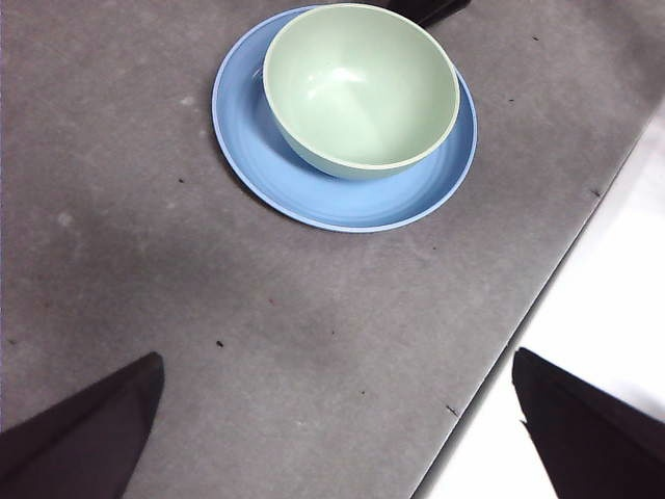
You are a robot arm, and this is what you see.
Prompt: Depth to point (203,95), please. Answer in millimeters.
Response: 372 mm

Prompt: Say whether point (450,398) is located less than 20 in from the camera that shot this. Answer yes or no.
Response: yes

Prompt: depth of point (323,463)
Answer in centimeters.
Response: 29.1 cm

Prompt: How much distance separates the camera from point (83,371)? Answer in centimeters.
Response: 29.0 cm

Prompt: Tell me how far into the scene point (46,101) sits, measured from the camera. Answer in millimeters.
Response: 351 mm

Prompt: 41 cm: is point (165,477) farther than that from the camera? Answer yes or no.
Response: no

